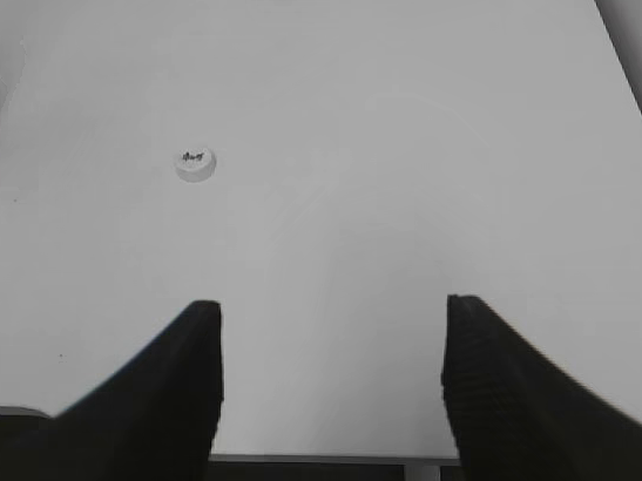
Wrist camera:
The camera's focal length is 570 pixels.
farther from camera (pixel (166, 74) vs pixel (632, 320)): Pixel (166, 74)
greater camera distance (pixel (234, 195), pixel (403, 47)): Pixel (403, 47)
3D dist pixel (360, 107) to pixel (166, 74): 14.9 centimetres
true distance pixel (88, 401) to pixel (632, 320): 33.7 centimetres
